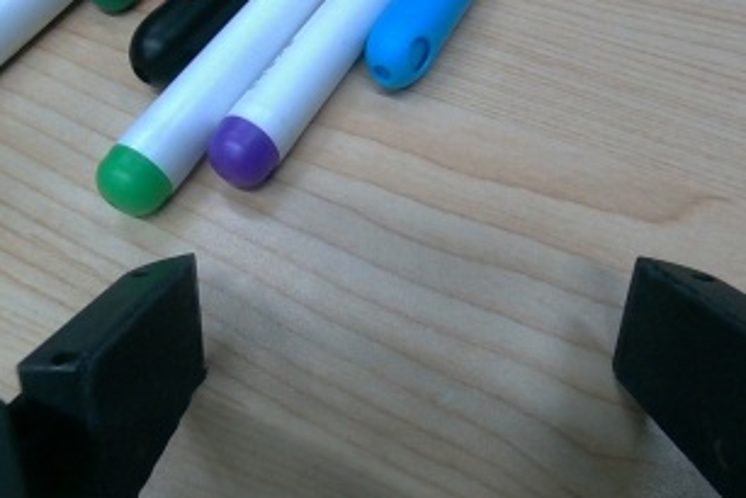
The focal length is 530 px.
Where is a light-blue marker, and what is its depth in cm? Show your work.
Pixel: (416, 25)
Endpoints: (392, 2), (445, 37)
Apparent size = √((445 - 392)² + (37 - 2)²) = 64 px
Real size ≈ 1.5 cm
Depth = focal length · real size / apparent size = 530 · 1.5 / 64 = 12.4 cm
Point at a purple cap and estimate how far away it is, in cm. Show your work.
Pixel: (244, 159)
Endpoints: (218, 129), (266, 177)
Apparent size = √((266 - 218)² + (177 - 129)²) = 68 px
Real size ≈ 1.4 cm
Depth = focal length · real size / apparent size = 530 · 1.4 / 68 = 10.9 cm
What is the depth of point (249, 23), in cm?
12.6
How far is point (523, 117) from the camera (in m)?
0.13
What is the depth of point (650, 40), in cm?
14.4
